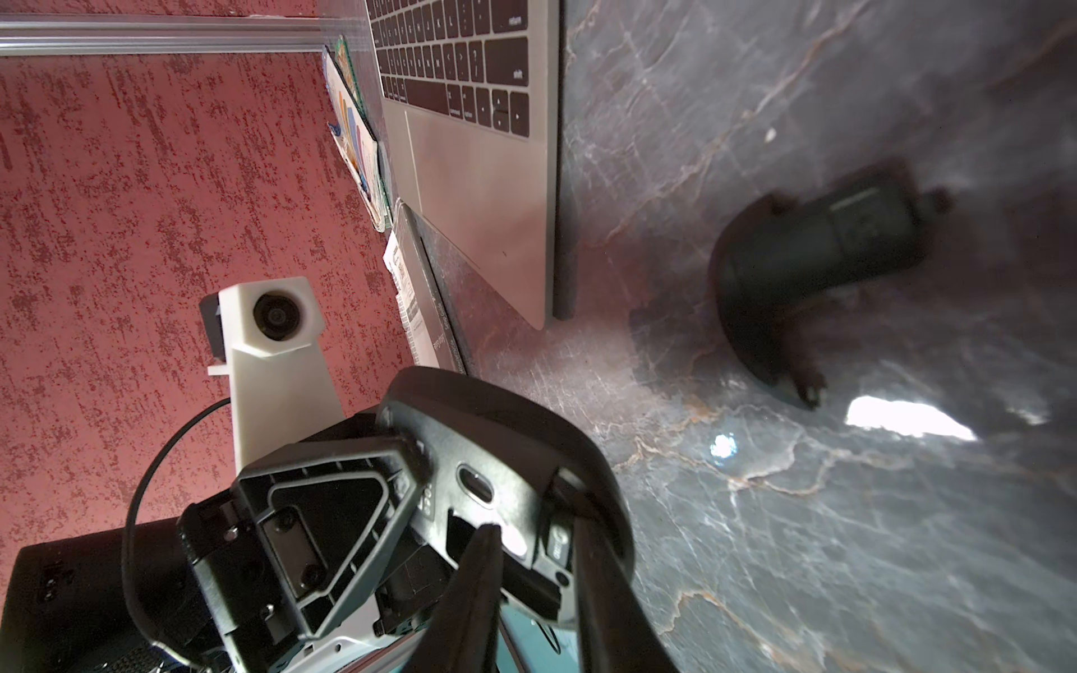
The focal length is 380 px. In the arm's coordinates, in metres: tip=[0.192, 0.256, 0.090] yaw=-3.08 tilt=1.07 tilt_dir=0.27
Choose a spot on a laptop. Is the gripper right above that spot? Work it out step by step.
Laptop: at (465, 54)
Going straight down, the gripper lands at: (545, 537)
Gap right in the picture ≈ -0.188 m
Gap up in the picture ≈ 0.087 m
Picture right, in the arm's axes = (cos(yaw), sin(yaw)) = (cos(-3.08), sin(-3.08)) = (-0.998, -0.062)
Picture up, in the arm's axes = (-sin(yaw), cos(yaw)) = (0.062, -0.998)
Move = gap right · picture right + gap up · picture up = -0.188 · (-0.998, -0.062) + 0.087 · (0.062, -0.998) = (0.193, -0.075) m
Target = tip + move = (0.192, 0.256) + (0.193, -0.075) = (0.385, 0.181) m
Distance to move = √(0.193² + (-0.075)²) = 0.207 m
Lined up (within 0.02 m)? 0.207 ≥ 0.02, so no
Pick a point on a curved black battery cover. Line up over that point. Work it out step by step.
Curved black battery cover: at (850, 236)
Going straight down, the gripper lands at: (545, 537)
Gap right in the picture ≈ 0.006 m
Gap up in the picture ≈ 0.063 m
Picture right, in the arm's axes = (cos(yaw), sin(yaw)) = (cos(-3.08), sin(-3.08)) = (-0.998, -0.062)
Picture up, in the arm's axes = (-sin(yaw), cos(yaw)) = (0.062, -0.998)
Move = gap right · picture right + gap up · picture up = 0.006 · (-0.998, -0.062) + 0.063 · (0.062, -0.998) = (-0.002, -0.063) m
Target = tip + move = (0.192, 0.256) + (-0.002, -0.063) = (0.190, 0.193) m
Distance to move = √((-0.002)² + (-0.063)²) = 0.063 m
Lined up to begin with (within 0.02 m)? 0.063 ≥ 0.02, so no
